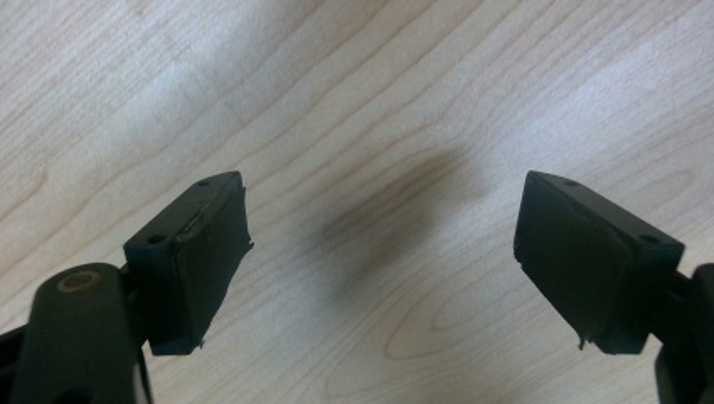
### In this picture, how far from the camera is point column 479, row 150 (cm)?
12.4

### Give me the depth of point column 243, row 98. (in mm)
123

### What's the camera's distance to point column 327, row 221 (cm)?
13.1

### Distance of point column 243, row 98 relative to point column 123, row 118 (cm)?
4.3

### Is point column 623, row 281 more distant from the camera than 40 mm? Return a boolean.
True

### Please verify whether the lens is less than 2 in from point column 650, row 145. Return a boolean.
False

